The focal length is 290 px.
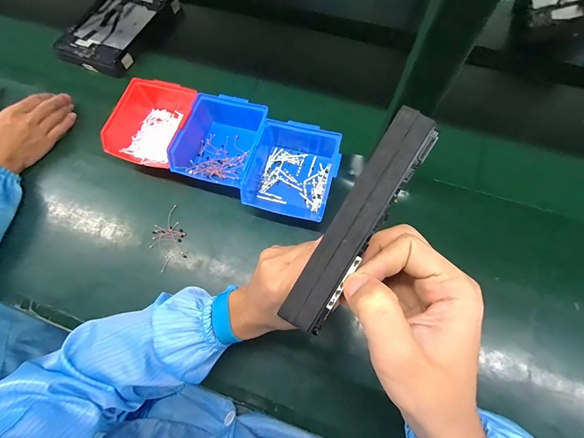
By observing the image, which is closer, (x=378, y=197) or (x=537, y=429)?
(x=378, y=197)

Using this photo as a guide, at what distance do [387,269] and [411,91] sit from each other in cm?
20.9

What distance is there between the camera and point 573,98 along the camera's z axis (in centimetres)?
86.7

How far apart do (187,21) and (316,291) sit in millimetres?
845

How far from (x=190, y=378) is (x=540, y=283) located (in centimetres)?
47.3

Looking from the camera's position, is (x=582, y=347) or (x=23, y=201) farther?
(x=23, y=201)

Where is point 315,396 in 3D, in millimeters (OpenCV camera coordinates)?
(29, 223, 362)

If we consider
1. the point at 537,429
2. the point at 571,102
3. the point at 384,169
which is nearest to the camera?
the point at 384,169

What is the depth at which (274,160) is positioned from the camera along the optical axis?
483 millimetres

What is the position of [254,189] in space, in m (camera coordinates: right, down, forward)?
(-0.060, -0.048, 0.467)

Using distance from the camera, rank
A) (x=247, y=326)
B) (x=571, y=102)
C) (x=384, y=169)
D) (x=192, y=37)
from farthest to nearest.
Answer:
(x=571, y=102) → (x=192, y=37) → (x=247, y=326) → (x=384, y=169)

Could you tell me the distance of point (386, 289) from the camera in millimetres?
150

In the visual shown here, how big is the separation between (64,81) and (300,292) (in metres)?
0.688

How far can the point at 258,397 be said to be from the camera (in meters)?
0.364

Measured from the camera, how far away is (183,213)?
1.507 feet

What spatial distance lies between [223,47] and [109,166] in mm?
544

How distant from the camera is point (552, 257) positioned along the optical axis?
16.51 inches

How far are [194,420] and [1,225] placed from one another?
0.415m

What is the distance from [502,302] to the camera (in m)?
0.398

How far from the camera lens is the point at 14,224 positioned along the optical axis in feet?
1.500

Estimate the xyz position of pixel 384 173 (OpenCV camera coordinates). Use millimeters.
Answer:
(55, -27, 172)

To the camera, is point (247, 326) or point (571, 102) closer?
point (247, 326)

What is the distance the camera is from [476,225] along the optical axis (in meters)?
0.459
